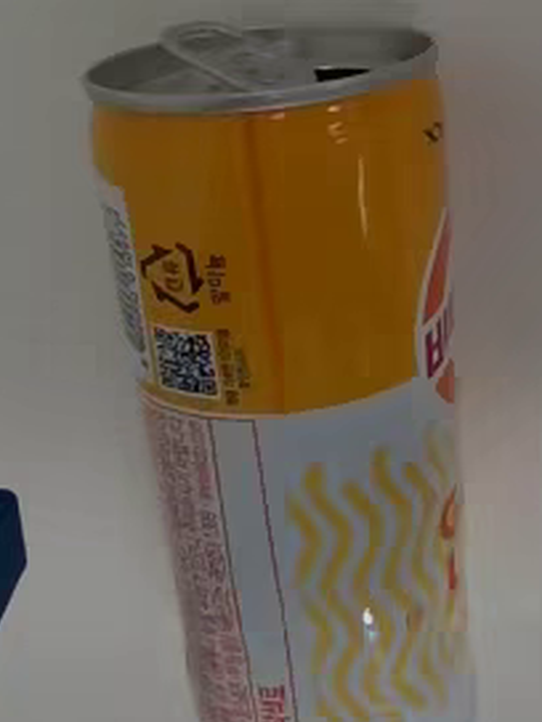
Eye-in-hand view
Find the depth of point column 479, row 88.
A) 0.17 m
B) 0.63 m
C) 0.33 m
A

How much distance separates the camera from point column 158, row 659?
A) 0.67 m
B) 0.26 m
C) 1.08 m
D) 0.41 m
B

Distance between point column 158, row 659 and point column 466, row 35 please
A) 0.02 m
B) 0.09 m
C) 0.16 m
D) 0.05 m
C

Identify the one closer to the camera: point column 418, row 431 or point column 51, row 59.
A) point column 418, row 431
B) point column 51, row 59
A

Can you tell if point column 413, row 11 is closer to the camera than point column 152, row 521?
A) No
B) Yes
B

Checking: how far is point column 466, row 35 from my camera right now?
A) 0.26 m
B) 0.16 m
B

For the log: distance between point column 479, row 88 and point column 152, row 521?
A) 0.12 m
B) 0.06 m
A

